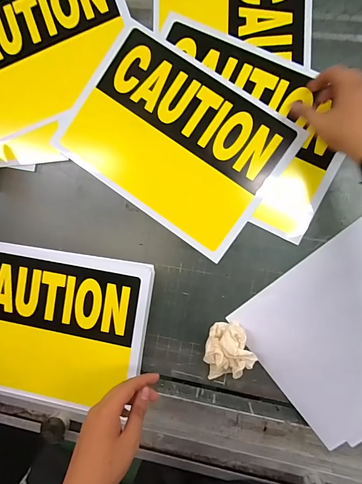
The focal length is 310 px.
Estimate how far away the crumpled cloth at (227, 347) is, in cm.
49.5
